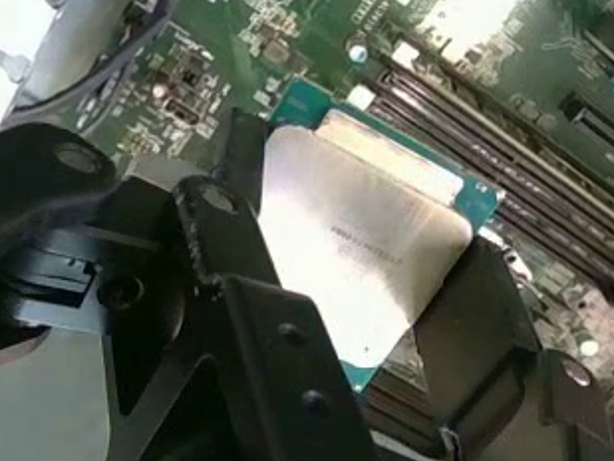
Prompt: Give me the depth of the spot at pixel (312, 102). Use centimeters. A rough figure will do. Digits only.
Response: 14

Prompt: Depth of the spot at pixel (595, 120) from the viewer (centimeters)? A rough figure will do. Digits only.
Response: 29

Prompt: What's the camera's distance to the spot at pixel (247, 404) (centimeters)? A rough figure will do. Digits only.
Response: 8

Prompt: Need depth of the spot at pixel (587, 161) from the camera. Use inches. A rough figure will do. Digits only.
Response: 12

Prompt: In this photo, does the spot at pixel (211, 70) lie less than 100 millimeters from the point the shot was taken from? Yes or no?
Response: No

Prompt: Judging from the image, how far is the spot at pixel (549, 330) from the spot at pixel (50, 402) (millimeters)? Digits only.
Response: 210

